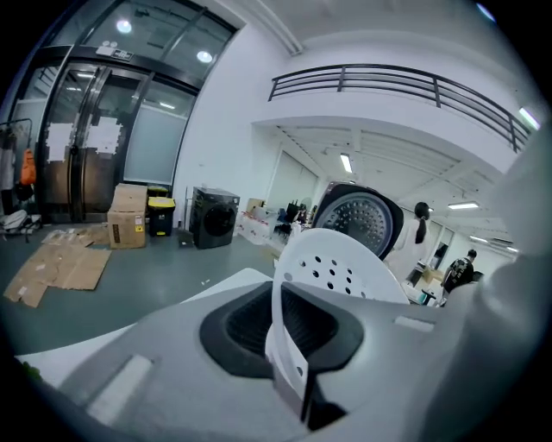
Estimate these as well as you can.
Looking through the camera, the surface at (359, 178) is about 4.53 metres away.
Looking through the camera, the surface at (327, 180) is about 6.39 metres away.
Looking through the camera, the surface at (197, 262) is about 1.50 metres away.
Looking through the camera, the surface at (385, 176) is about 3.13 metres away.
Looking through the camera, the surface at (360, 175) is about 4.22 metres away.
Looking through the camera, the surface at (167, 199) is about 1.75 metres away.
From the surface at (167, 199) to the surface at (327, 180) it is 6.70 metres.
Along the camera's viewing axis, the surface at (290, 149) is 3.69 metres out.
